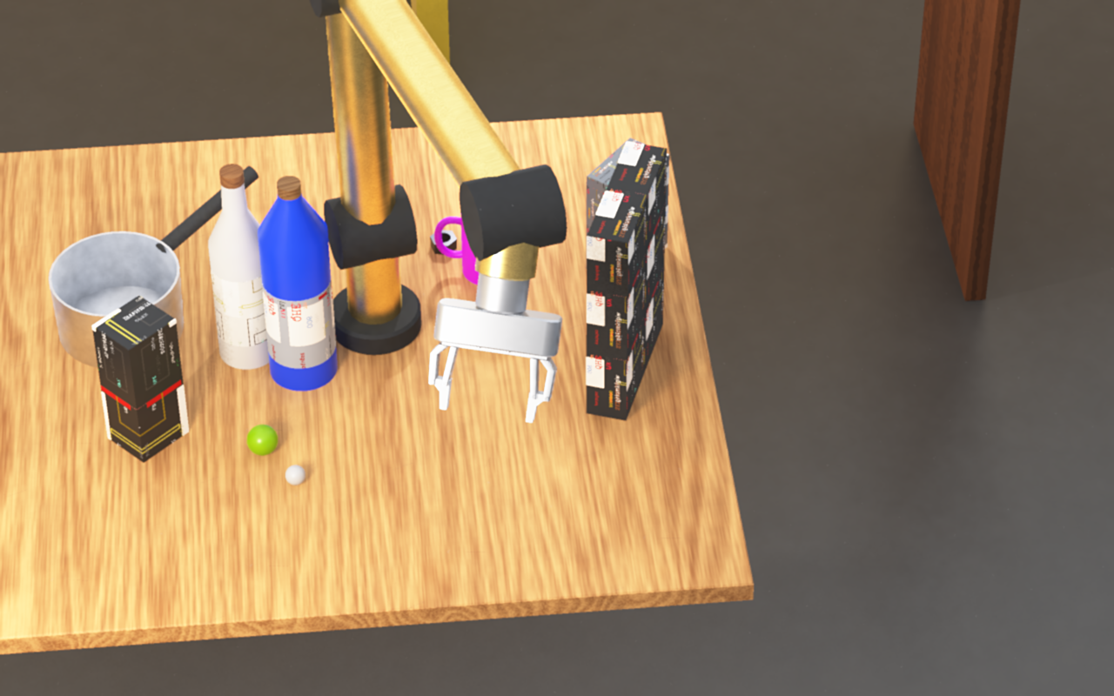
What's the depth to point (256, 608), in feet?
Approximately 12.2 feet.
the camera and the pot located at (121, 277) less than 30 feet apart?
Yes.
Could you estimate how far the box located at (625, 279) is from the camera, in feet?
Approximately 12.4 feet.
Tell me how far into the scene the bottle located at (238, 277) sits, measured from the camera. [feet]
Approximately 12.9 feet.
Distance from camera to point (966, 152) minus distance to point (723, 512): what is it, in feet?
Approximately 4.3 feet.
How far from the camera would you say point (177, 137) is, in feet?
Approximately 18.3 feet.
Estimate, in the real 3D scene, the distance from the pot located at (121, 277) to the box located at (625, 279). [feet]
Approximately 2.5 feet.
